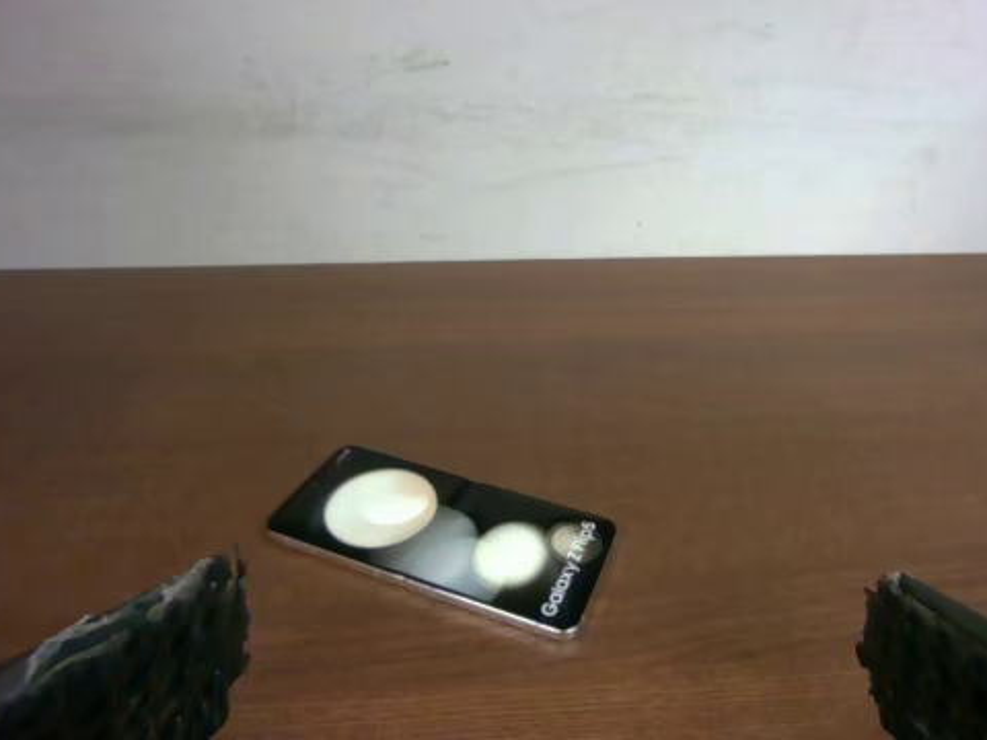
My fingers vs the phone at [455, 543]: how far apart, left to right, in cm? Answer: To be in line with the phone at [455, 543], the fingertips should slide 5.4 centimeters to the left.
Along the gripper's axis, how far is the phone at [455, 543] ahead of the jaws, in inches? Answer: Looking down the gripper's axis, the fingertips are behind the phone at [455, 543] by 7.1 inches.
